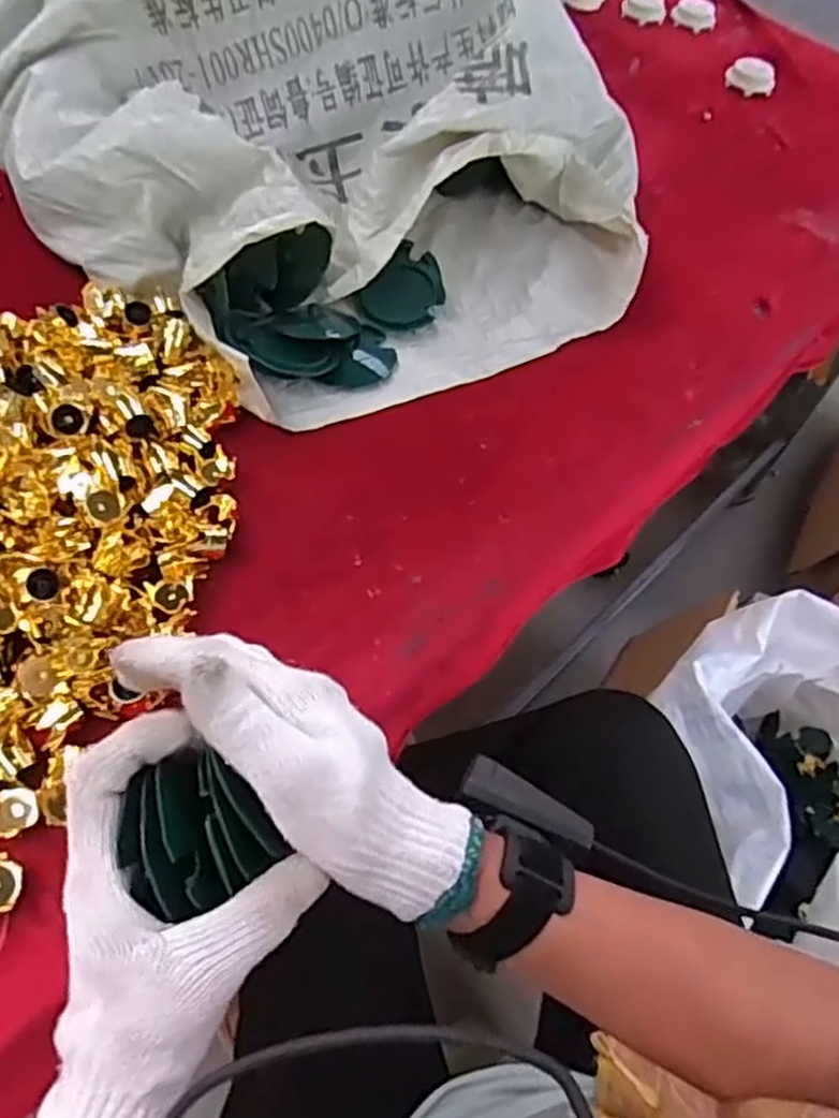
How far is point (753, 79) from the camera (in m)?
0.946
